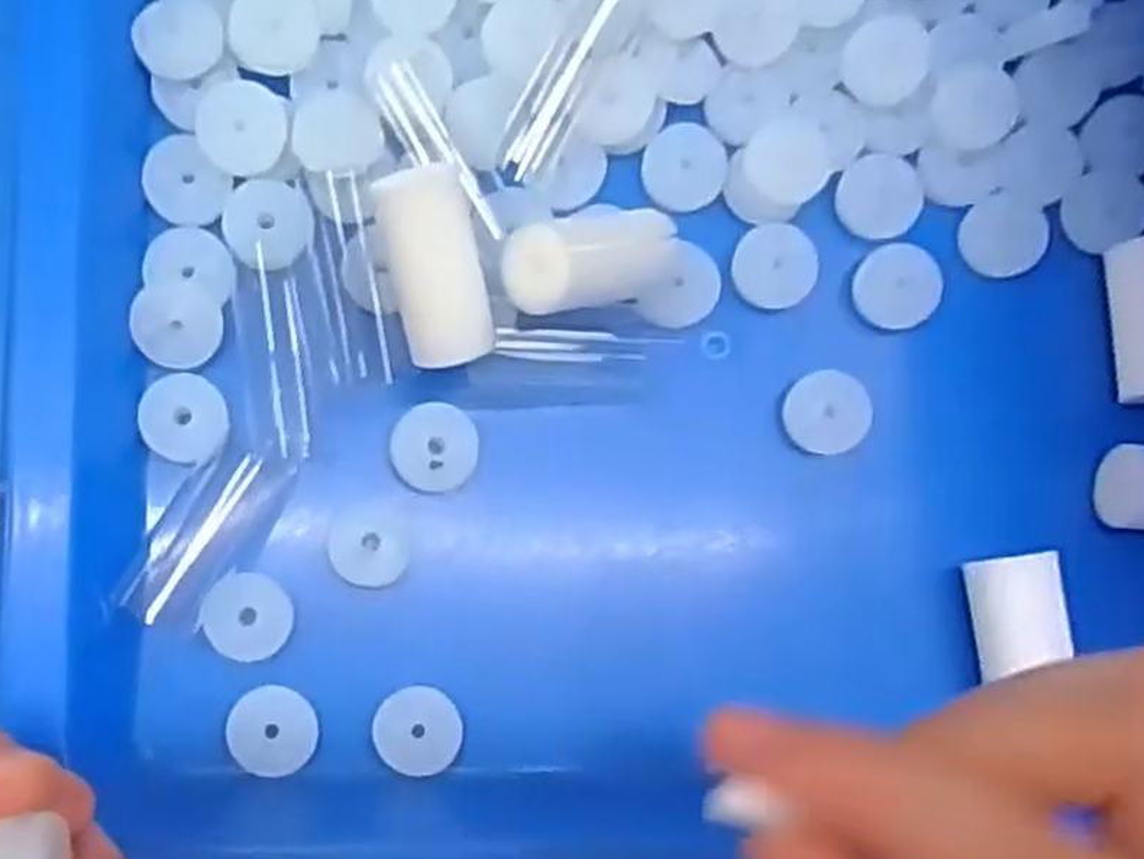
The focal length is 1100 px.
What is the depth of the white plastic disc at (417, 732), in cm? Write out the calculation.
Endpoints: (371, 732), (464, 732)
Real size ~ 2.2 cm
Size in the image = 464 - 371 = 93 px
Distance = focal length * real size / size in the image = 1100 * 2.2 / 93 = 26.0 cm
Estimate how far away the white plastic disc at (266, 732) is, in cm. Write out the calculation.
Endpoints: (224, 732), (320, 732)
Real size ~ 2.3 cm
Size in the image = 320 - 224 = 96 px
Distance = focal length * real size / size in the image = 1100 * 2.3 / 96 = 26.4 cm
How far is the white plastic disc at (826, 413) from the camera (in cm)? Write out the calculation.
Endpoints: (779, 413), (874, 413)
Real size ~ 2.4 cm
Size in the image = 874 - 779 = 95 px
Distance = focal length * real size / size in the image = 1100 * 2.4 / 95 = 27.8 cm
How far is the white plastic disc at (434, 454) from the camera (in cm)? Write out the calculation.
Endpoints: (434, 402), (434, 494)
Real size ~ 2.2 cm
Size in the image = 494 - 402 = 92 px
Distance = focal length * real size / size in the image = 1100 * 2.2 / 92 = 26.3 cm
